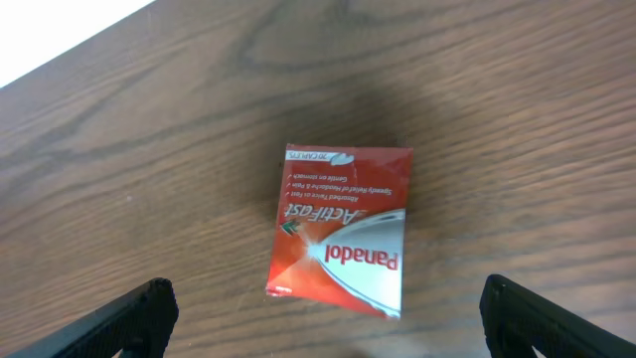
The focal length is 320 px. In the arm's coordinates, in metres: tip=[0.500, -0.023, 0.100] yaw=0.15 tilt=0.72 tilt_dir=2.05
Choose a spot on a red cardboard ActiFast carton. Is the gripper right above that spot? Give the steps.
Red cardboard ActiFast carton: at (336, 255)
Spot straight below the gripper: (357, 277)
Offset right in the picture ≈ -0.012 m
Offset up in the picture ≈ 0.011 m
Picture right, in the arm's axes = (cos(yaw), sin(yaw)) = (cos(0.15), sin(0.15)) = (0.989, 0.149)
Picture up, in the arm's axes = (-sin(yaw), cos(yaw)) = (-0.149, 0.989)
Move = offset right · picture right + offset up · picture up = -0.012 · (0.989, 0.149) + 0.011 · (-0.149, 0.989) = (-0.014, 0.009) m
Target = tip + move = (0.500, -0.023) + (-0.014, 0.009) = (0.486, -0.014) m
Distance to move = √((-0.014)² + 0.009²) = 0.017 m
Lined up (within 0.02 m)? 0.017 < 0.02, so yes
